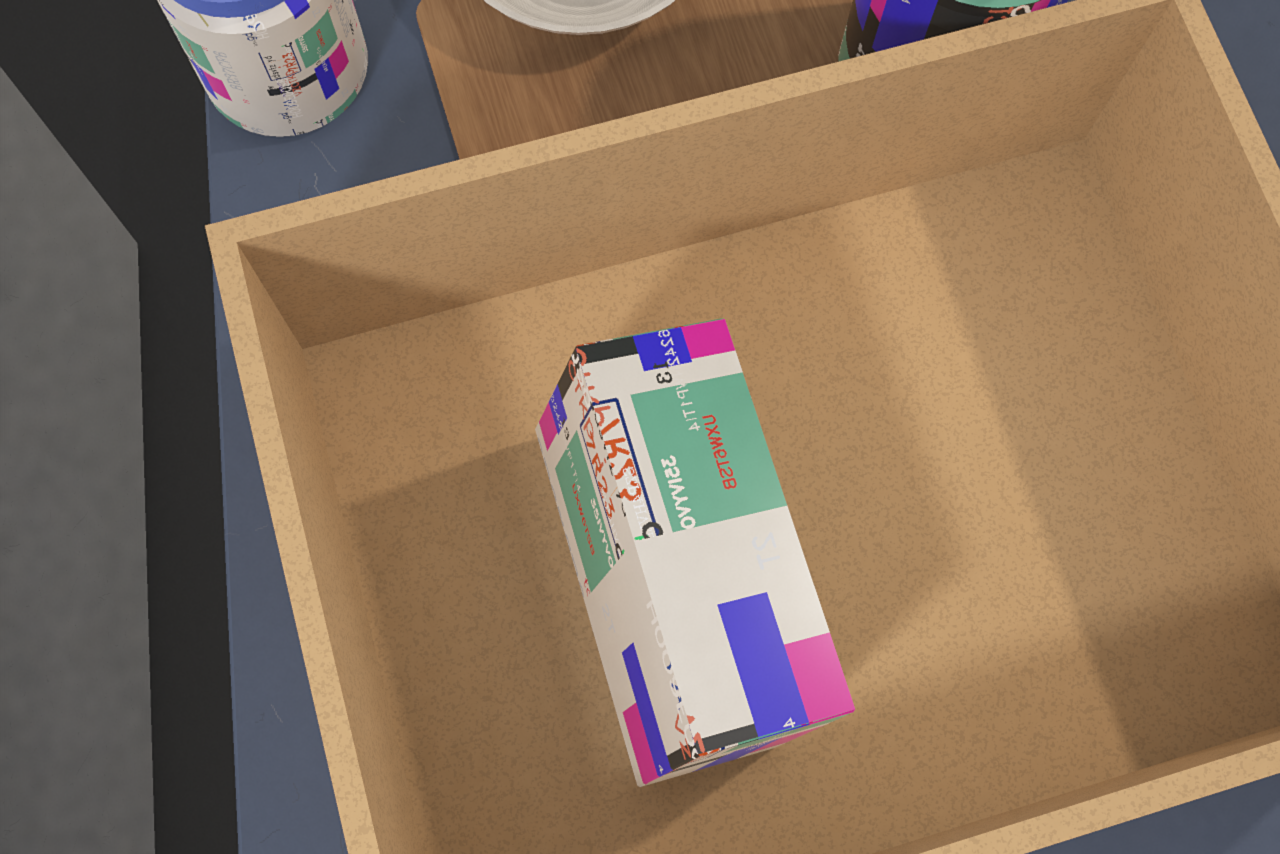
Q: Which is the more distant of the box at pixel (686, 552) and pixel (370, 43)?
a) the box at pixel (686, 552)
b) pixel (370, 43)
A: b
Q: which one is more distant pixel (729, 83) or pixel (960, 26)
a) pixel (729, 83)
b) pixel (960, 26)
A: a
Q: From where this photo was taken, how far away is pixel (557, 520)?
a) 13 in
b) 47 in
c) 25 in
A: c
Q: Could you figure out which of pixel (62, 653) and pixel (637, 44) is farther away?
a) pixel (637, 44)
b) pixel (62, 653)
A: b
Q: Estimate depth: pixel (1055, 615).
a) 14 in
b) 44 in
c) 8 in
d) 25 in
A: d
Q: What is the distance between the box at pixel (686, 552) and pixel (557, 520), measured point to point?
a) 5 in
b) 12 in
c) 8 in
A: a
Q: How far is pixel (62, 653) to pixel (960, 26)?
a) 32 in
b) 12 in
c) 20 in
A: a
